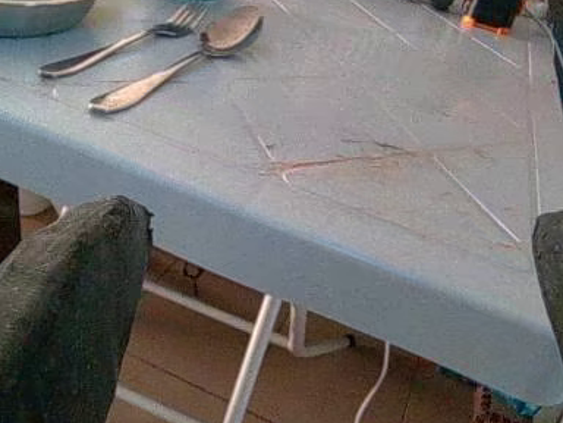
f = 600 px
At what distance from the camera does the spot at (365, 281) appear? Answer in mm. 276 mm
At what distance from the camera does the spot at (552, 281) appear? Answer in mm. 98 mm
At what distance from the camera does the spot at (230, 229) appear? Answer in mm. 289 mm
